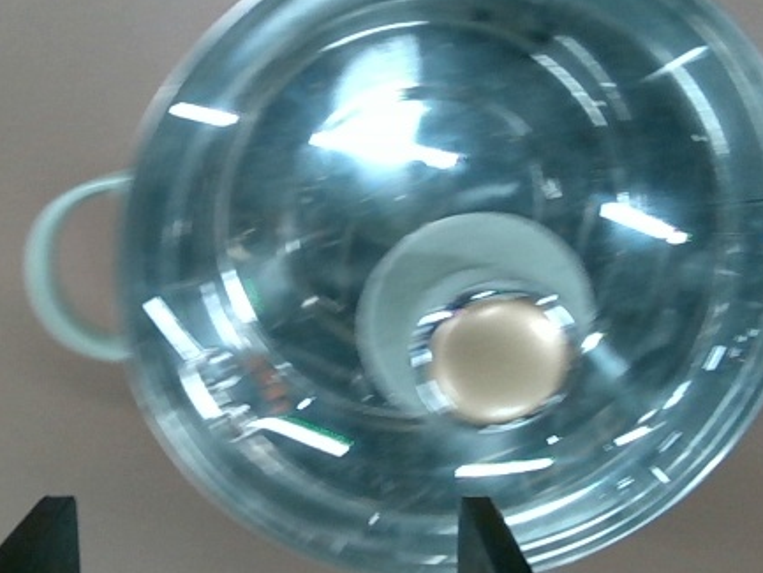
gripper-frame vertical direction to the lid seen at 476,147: Up.
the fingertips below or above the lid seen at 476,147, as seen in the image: Below.
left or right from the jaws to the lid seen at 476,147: Right.
